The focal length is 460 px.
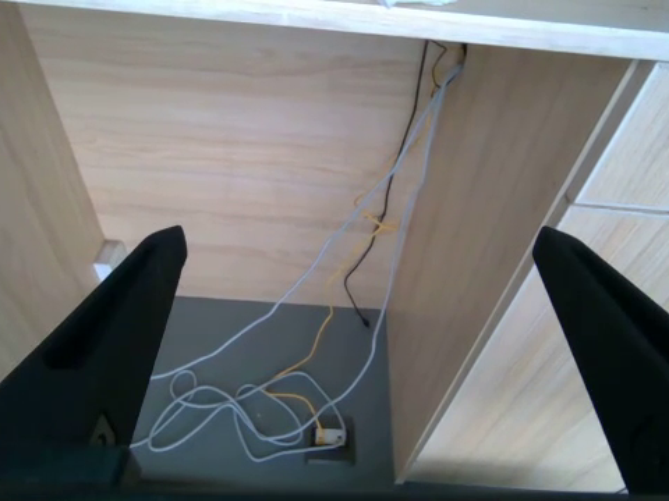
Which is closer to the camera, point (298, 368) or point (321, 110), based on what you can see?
point (321, 110)

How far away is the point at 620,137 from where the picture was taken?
1.175 feet

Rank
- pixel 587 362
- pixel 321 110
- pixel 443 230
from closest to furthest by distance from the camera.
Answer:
pixel 587 362, pixel 443 230, pixel 321 110

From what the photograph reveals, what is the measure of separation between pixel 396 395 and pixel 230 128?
0.671 metres

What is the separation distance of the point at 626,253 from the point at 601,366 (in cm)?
40.1

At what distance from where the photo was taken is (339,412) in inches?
42.49

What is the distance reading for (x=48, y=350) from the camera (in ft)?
0.287

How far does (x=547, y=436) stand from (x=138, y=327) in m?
0.799

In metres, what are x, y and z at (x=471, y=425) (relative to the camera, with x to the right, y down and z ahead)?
(0.213, 0.273, 0.724)

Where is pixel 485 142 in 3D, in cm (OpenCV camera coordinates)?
(20.0, -14.2, 62.5)

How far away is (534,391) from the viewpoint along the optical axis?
2.082 feet

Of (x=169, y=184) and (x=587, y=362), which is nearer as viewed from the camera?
(x=587, y=362)

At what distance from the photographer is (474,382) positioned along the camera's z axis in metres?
0.636

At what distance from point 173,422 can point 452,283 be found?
719 mm

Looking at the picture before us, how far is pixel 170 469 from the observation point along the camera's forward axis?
3.246 feet

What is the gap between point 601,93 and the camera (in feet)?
1.240

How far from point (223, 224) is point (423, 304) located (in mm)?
494

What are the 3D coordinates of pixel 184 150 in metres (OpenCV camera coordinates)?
(-0.302, -0.200, 0.947)

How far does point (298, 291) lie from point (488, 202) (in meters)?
0.722

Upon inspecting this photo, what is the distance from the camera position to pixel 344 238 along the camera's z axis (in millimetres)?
1096

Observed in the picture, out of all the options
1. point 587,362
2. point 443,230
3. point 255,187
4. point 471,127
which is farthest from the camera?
point 255,187

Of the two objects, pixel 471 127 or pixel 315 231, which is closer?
pixel 471 127

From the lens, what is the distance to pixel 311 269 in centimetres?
116.7
